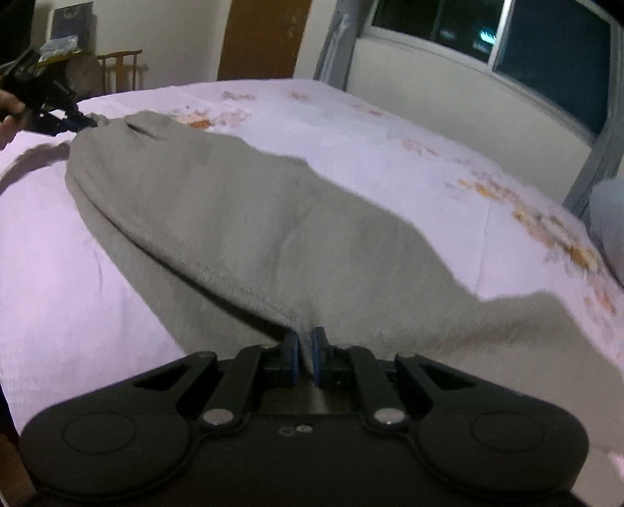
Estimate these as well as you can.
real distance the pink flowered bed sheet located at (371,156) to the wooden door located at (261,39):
196.7cm
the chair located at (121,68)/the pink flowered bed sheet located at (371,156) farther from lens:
The chair
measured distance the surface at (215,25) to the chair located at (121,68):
93.6cm
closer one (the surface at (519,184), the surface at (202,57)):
The surface at (519,184)
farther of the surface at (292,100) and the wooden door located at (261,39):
The wooden door located at (261,39)
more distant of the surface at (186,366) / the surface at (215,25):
The surface at (215,25)
